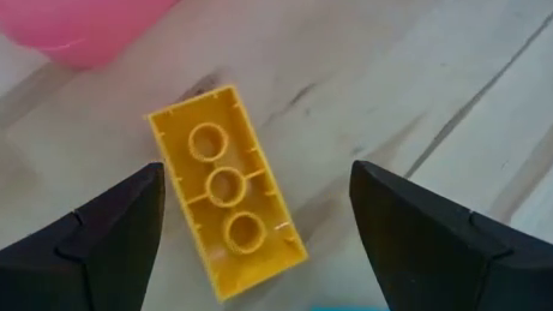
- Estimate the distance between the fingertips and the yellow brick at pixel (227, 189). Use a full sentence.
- The yellow brick at pixel (227, 189) is located 1.0 in from the end effector's fingertips.
